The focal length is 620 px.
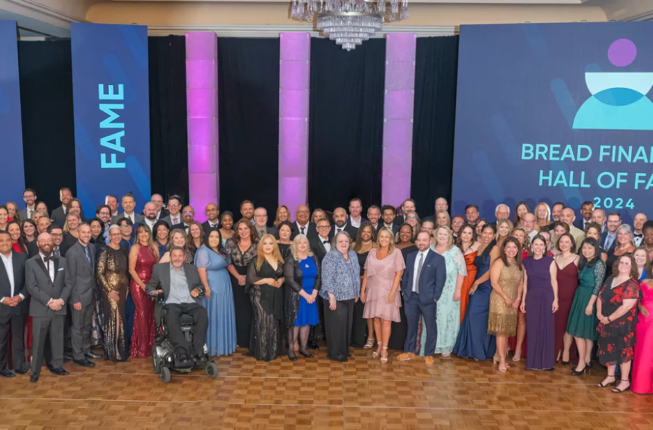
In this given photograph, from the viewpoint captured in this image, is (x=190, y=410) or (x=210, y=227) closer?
(x=190, y=410)

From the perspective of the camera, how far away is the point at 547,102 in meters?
9.05

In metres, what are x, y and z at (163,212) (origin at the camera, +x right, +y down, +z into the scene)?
(-2.13, -0.03, 8.09)

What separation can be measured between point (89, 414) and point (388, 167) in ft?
20.3

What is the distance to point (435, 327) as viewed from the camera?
6.30m

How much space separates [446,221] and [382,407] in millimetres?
2597

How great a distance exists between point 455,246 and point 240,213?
17.0ft

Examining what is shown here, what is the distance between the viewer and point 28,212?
326 inches

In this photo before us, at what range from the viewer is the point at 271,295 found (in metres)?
6.16

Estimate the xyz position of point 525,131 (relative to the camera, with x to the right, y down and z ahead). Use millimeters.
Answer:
(2936, -1230, 9148)

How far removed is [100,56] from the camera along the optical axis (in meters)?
9.30

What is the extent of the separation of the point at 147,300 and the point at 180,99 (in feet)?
15.6

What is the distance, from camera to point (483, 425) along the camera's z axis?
509 cm

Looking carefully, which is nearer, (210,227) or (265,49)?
(210,227)

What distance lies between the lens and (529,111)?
359 inches

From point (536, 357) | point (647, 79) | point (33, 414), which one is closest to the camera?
point (33, 414)

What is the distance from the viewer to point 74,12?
9836mm

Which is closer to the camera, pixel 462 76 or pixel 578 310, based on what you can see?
pixel 578 310

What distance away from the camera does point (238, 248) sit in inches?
252

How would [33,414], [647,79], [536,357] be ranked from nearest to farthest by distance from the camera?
[33,414] < [536,357] < [647,79]

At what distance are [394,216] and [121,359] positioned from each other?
353cm

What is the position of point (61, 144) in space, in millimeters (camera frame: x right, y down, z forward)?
(-4473, -1193, 10438)

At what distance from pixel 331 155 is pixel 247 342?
446cm
